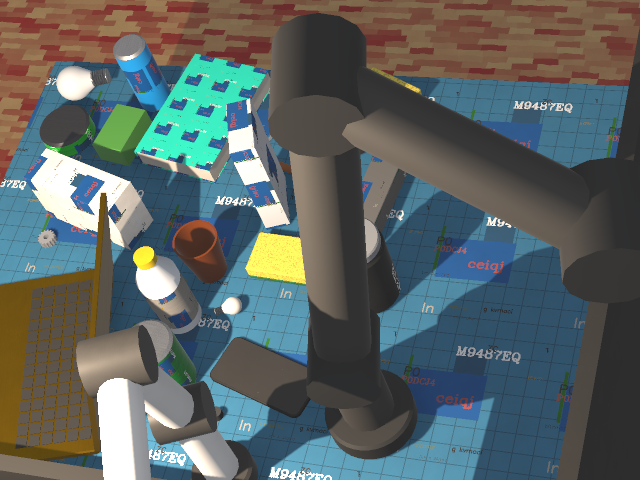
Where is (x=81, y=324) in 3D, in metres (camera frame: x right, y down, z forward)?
(-0.347, 0.123, 2.059)

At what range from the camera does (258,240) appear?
2.050m

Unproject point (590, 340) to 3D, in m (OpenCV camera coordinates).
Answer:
(0.278, 0.103, 1.457)

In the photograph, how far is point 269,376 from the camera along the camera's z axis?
6.353 ft

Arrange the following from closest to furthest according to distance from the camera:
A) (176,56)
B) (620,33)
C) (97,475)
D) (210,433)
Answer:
1. (97,475)
2. (210,433)
3. (620,33)
4. (176,56)

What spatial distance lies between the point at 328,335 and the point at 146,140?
0.689 m

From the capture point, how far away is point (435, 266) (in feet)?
6.494

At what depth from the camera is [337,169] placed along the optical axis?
1365 mm

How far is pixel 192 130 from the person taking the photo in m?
2.187

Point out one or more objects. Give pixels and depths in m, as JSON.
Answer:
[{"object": "cup", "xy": [200, 250], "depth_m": 2.067}, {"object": "can", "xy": [141, 71], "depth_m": 2.194}]

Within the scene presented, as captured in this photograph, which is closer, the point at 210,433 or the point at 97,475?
the point at 97,475

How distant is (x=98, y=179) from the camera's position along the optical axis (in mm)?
2086

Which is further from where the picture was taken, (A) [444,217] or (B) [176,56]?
(B) [176,56]

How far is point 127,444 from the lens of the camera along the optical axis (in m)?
1.463

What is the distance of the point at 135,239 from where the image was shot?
212.8cm

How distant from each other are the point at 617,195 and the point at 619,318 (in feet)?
1.154

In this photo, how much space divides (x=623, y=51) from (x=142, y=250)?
1.642m

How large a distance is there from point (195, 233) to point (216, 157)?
0.157 meters
